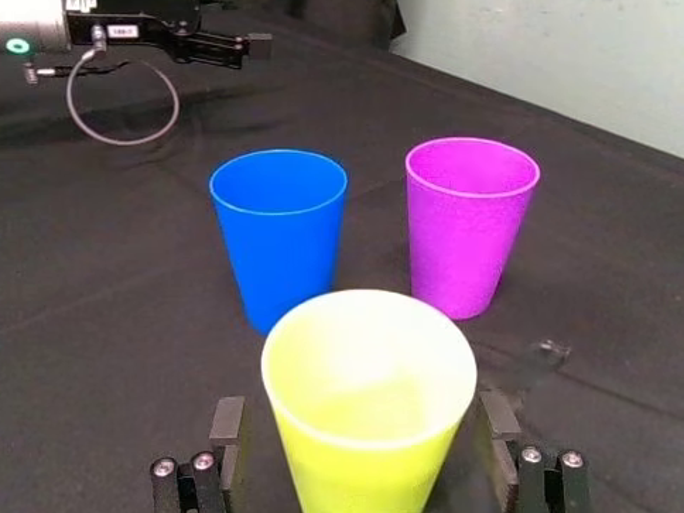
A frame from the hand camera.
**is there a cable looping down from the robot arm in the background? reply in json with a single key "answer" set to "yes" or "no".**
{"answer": "yes"}

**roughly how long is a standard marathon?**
a standard marathon is about 42.2 kilometres long, or roughly 26.2 miles.

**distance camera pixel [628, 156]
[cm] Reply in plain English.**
The camera is separated from pixel [628, 156] by 46.8 centimetres.

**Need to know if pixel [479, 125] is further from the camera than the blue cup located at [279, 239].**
yep

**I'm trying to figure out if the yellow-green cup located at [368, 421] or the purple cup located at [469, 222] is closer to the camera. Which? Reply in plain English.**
Between the purple cup located at [469, 222] and the yellow-green cup located at [368, 421], the nearer to the camera turns out to be the yellow-green cup.

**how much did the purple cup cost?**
i can't tell the purple cup's price from a photo.

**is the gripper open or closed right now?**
the gripper is open, with its fingers apart on either side of the yellow cup.

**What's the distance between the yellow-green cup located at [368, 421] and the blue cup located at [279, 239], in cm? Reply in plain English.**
Measured in 3D, the distance from the yellow-green cup located at [368, 421] to the blue cup located at [279, 239] is 8.6 centimetres.

